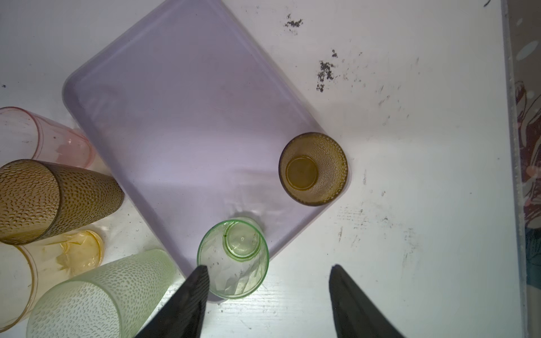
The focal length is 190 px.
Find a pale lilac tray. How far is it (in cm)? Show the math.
Pixel: (188, 114)
Edges: (124, 33), (285, 244)
Span in the image = √((285 - 124)² + (244 - 33)²) = 265 px
Actual span ≈ 39.1 cm
Distance = focal length · actual span / span in the image = 190 · 39.1 / 265 = 28.0 cm
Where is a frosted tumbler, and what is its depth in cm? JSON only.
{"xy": [104, 303], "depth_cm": 15.7}
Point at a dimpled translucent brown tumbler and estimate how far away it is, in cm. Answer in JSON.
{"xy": [53, 197], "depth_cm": 18.4}
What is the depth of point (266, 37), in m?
0.301
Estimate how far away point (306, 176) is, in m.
0.274
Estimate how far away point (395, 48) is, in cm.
29.9
